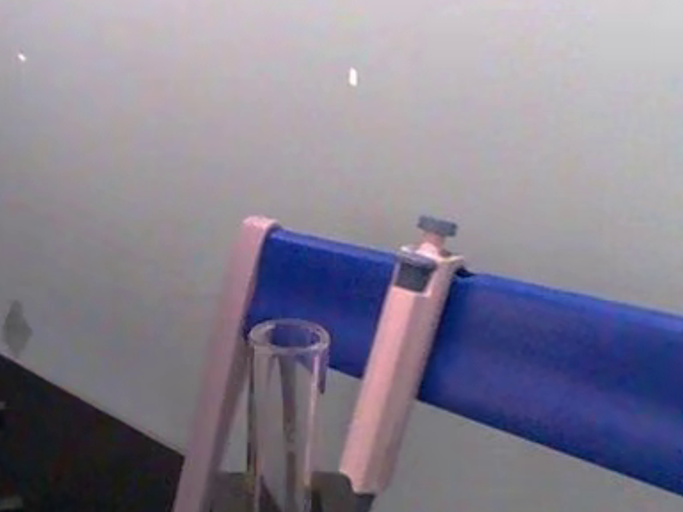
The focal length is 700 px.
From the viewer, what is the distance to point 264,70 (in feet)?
1.765

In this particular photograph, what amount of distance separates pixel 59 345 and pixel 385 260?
0.542 m

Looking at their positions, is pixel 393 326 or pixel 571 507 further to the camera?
pixel 571 507

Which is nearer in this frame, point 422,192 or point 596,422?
point 596,422

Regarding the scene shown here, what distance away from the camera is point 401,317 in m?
0.328

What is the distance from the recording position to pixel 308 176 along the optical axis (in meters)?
0.531

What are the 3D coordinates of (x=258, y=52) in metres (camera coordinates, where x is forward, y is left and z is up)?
(0.537, 0.064, 0.156)

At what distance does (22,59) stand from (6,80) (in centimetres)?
4.3

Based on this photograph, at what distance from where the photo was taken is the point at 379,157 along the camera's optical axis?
1.618 feet

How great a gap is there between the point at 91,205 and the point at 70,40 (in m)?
0.166

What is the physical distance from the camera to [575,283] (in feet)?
1.410

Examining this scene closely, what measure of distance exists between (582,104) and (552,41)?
39 mm

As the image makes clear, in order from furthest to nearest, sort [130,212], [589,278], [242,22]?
[130,212] → [242,22] → [589,278]

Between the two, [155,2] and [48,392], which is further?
[48,392]

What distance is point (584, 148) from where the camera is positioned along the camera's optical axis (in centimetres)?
41.4

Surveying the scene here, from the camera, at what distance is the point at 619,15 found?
0.392 metres

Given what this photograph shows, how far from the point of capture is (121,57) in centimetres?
63.2

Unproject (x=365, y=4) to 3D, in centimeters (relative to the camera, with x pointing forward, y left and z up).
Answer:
(47.7, -1.5, 16.8)

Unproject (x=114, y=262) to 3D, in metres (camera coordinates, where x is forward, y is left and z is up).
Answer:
(0.691, 0.230, -0.006)

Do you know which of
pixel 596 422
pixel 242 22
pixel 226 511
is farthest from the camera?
pixel 242 22

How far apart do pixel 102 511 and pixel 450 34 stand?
0.455 meters

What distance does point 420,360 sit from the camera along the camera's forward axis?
0.337m

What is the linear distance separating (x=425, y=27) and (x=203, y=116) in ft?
0.701
